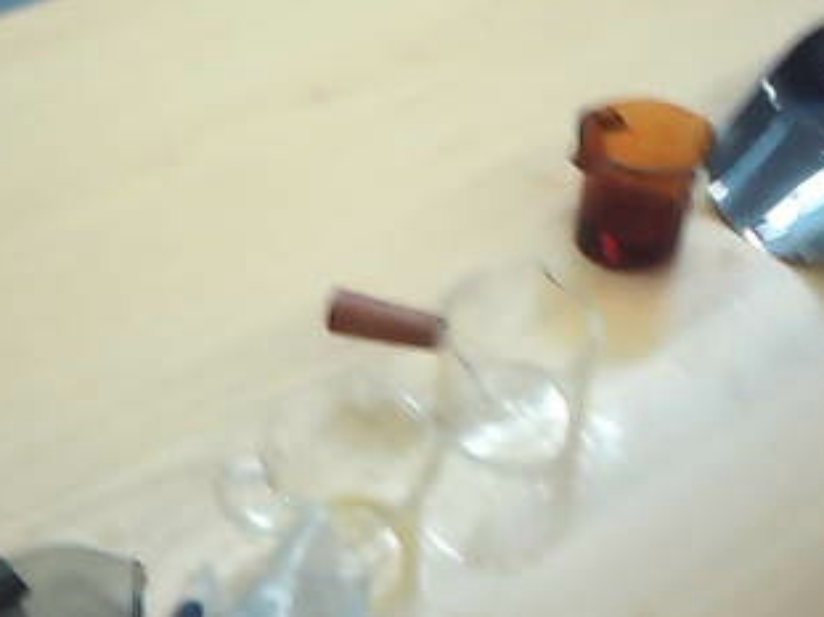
(1) What would you say the width of the cup located at x=642, y=152 is? Use a full sentence.
Solution: The cup located at x=642, y=152 is approximately 5.1 centimeters in width.
(2) what depth is the cup located at x=642, y=152 at
Use a full sentence.
Solution: Relative to the camera, the cup located at x=642, y=152 sits at a depth of 51.9 centimeters.
(3) The cup located at x=642, y=152, length end to end? Use a full sentence.
Solution: The object referred to as the cup located at x=642, y=152 is roughly 7.7 centimeters long.
